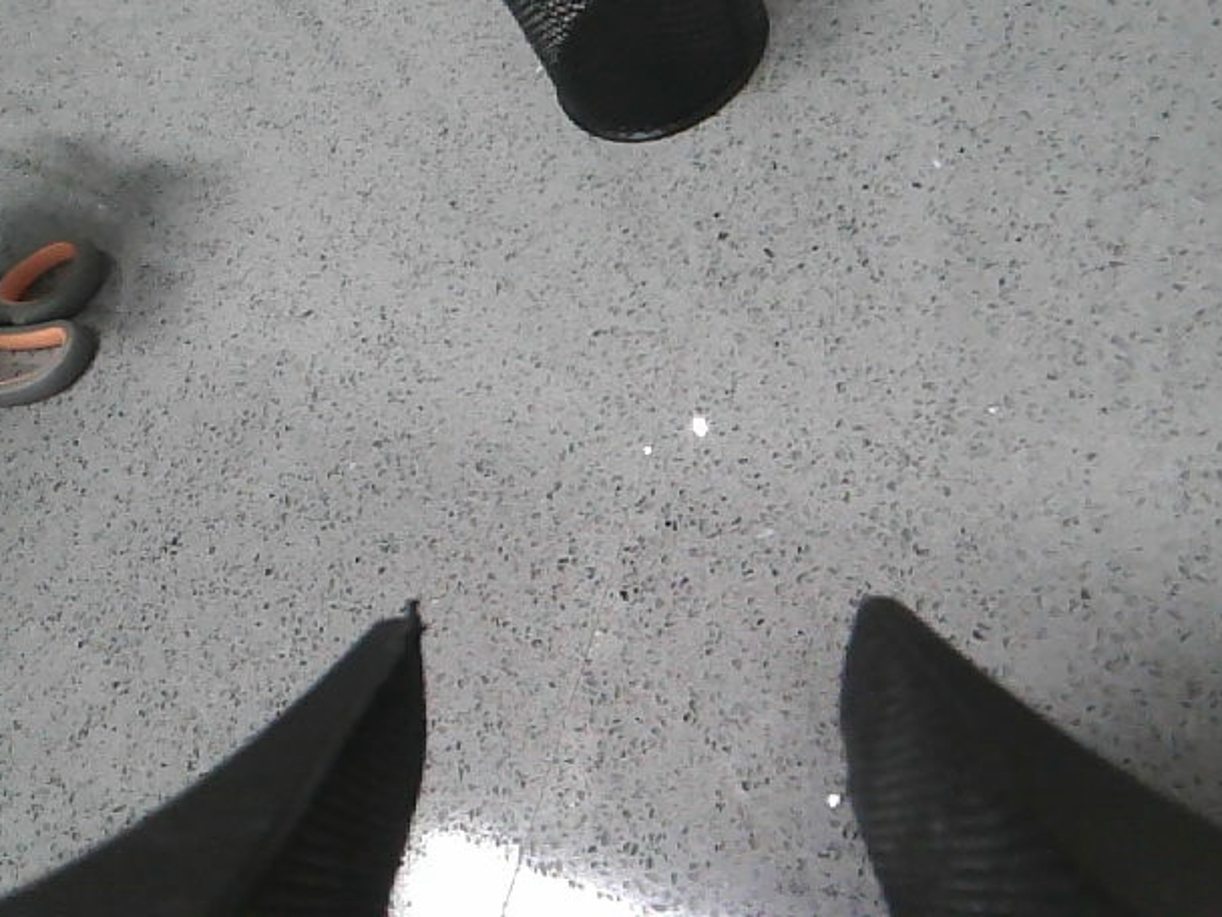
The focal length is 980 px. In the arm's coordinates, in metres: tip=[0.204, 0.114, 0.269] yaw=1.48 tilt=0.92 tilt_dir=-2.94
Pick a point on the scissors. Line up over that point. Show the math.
Scissors: pixel (23, 318)
Going straight down, the gripper lands at: (865, 817)
Offset right in the picture: about -0.317 m
Offset up in the picture: about 0.214 m
Picture right, in the arm's axes = (cos(yaw), sin(yaw)) = (cos(1.48), sin(1.48)) = (0.091, 0.996)
Picture up, in the arm's axes = (-sin(yaw), cos(yaw)) = (-0.996, 0.091)
Move = offset right * picture right + offset up * picture up = -0.317 * (0.091, 0.996) + 0.214 * (-0.996, 0.091) = (-0.242, -0.296) m
Target = tip + move = (0.204, 0.114) + (-0.242, -0.296) = (-0.038, -0.182) m
Distance to move = sqrt((-0.242)^2 + (-0.296)^2) = 0.382 m
Already lined up (within 0.02 m)? 0.382 >= 0.02, so no
